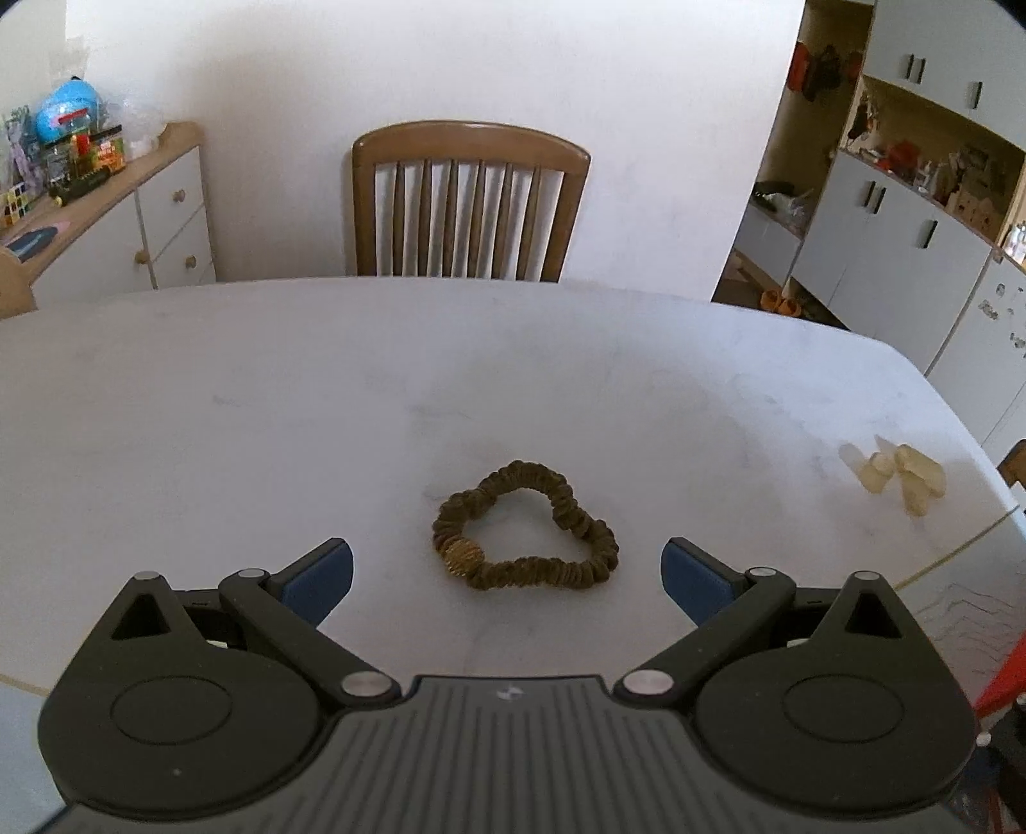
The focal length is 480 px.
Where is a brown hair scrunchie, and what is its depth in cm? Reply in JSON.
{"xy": [465, 557], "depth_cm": 18.9}
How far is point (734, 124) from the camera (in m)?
0.897
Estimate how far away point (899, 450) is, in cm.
29.7
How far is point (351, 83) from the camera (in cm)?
70.6
